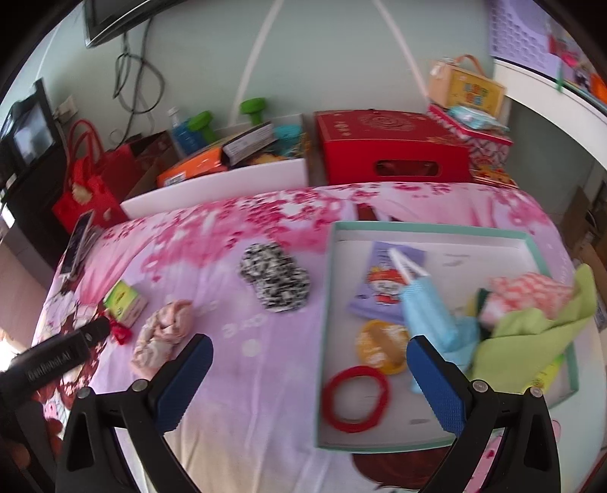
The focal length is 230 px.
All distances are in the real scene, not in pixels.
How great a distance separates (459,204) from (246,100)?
1.907 feet

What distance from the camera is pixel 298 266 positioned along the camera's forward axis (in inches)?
10.64

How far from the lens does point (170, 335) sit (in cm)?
20.4

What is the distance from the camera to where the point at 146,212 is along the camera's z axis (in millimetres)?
401

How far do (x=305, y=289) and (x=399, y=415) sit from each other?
0.508ft

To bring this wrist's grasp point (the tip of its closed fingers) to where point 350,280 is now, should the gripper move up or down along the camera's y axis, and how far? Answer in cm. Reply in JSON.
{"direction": "up", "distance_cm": 2.2}

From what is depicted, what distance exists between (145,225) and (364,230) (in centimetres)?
38.9

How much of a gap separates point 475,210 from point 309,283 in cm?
29.1

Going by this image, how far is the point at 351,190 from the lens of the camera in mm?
349

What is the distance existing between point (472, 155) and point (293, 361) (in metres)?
0.617

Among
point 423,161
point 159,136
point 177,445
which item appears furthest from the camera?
point 159,136

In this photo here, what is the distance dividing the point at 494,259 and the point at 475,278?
0.052m

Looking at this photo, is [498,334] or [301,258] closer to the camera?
[498,334]

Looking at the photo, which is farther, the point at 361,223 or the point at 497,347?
the point at 361,223

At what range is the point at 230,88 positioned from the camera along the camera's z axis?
0.468 m

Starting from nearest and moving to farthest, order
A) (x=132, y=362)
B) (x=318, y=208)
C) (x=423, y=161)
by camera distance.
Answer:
(x=132, y=362)
(x=318, y=208)
(x=423, y=161)

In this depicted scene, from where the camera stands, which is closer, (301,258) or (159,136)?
(301,258)

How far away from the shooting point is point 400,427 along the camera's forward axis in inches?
5.96

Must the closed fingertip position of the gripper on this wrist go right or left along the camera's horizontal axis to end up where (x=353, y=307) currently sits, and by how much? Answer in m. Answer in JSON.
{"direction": "right", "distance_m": 0.041}

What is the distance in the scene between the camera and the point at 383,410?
148mm

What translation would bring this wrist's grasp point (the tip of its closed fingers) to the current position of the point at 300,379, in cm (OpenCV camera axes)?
(-0.7, 6.3, 6.2)

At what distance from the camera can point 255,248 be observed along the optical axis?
0.774 ft

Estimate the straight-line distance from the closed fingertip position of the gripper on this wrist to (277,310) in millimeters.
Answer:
106

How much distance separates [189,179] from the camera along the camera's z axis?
1.275 feet

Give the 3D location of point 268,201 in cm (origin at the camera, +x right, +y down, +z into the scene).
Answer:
(-6.1, -10.5, 35.3)

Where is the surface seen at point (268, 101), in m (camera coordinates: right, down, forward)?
(-0.107, -0.453, 0.514)

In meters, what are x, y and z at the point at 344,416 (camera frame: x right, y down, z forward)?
(0.031, 0.125, 0.165)
